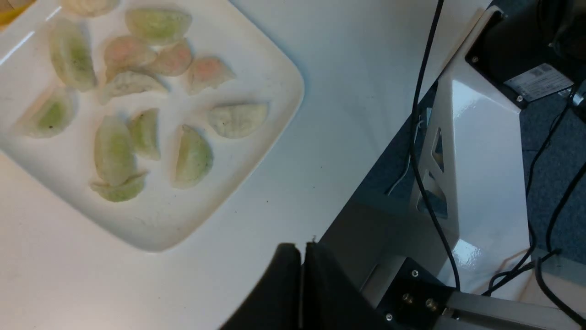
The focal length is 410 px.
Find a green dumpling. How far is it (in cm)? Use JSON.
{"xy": [159, 25], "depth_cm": 38.1}
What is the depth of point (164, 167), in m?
0.382
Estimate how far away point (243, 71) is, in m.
0.415
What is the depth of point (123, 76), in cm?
36.0
